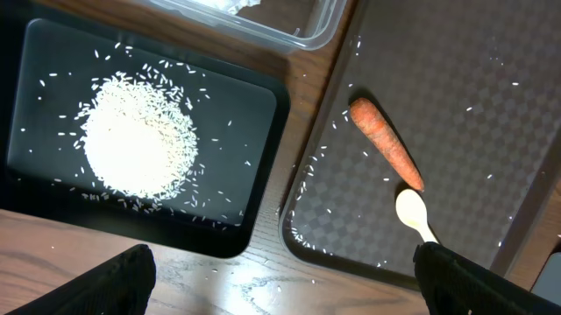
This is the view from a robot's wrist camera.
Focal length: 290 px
The lateral shift required before the jaws line up with the carrot stick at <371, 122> is 0.091 m to the right.
Relative to the end effector, the black tray at <53, 42> falls on the left.
In the gripper's frame, the black tray at <53, 42> sits relative to its pointing line, up or down, at 0.053 m up.
